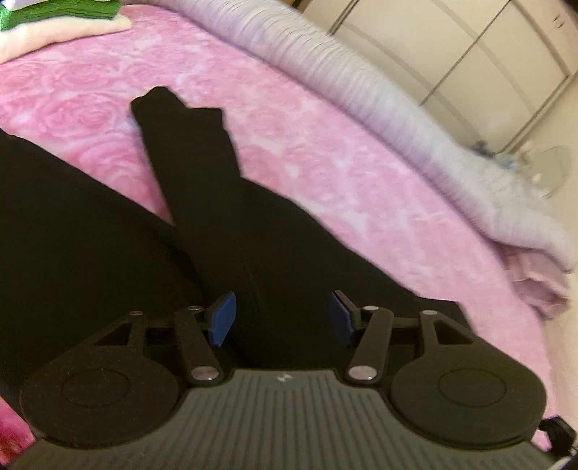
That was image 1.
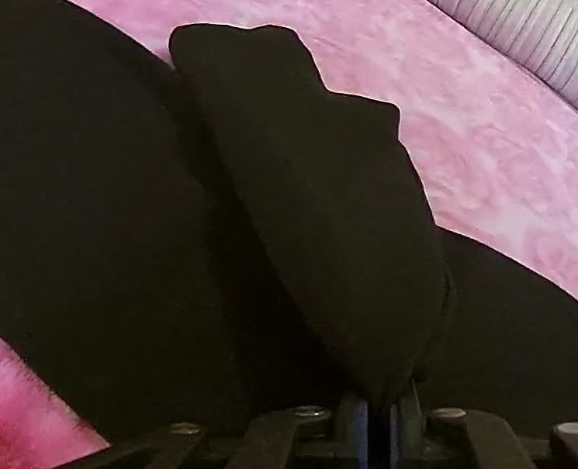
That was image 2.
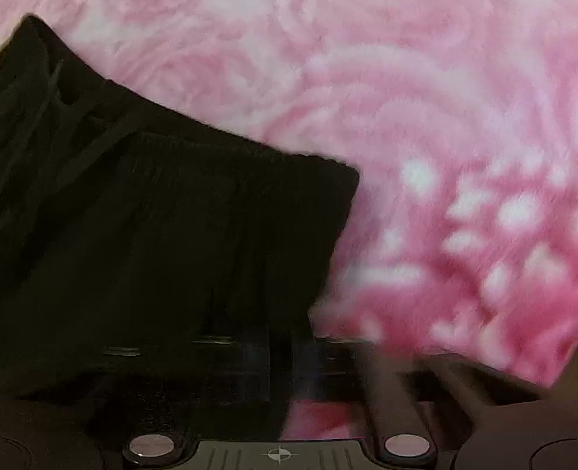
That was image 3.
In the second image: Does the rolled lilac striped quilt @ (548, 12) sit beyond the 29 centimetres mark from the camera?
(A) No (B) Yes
B
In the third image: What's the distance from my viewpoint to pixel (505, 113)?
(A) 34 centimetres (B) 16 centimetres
B
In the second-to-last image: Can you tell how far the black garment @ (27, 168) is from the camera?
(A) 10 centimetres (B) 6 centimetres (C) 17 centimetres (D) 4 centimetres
C
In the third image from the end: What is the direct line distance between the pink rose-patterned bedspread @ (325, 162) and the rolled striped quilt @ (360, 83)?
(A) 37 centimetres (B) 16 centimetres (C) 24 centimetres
A
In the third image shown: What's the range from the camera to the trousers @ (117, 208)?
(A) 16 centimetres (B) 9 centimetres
A
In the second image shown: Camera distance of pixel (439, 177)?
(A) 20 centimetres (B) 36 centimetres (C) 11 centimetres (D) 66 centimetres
B
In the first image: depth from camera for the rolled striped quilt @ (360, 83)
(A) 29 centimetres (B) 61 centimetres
B
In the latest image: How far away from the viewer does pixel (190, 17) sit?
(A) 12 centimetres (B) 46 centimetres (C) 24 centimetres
C
